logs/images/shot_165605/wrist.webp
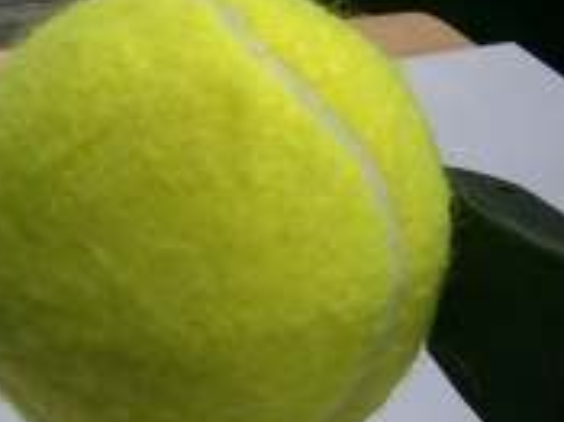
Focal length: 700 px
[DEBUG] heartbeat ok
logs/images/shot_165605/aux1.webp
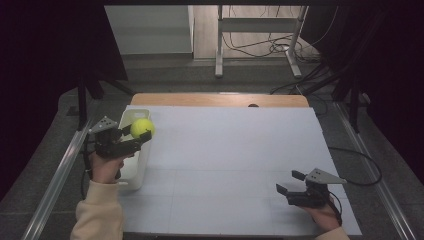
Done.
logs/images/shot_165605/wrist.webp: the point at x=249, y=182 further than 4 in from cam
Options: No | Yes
No
